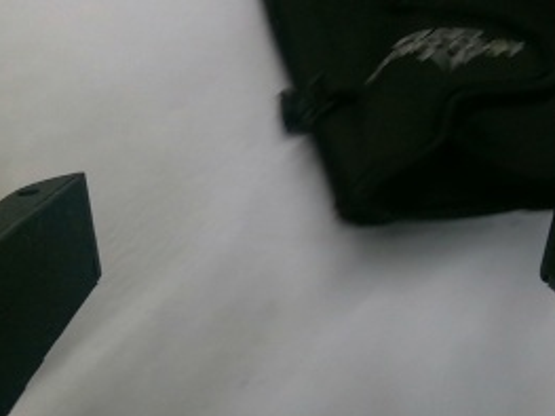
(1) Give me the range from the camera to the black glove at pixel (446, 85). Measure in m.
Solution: Roughly 0.12m.
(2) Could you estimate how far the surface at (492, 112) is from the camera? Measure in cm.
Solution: Roughly 12cm.
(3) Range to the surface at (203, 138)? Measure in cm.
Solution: Roughly 16cm.
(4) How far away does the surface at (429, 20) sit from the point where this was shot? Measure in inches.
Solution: Roughly 5in.
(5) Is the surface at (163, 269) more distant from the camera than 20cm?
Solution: No.
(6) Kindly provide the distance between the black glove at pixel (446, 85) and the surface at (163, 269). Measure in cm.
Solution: Roughly 10cm.
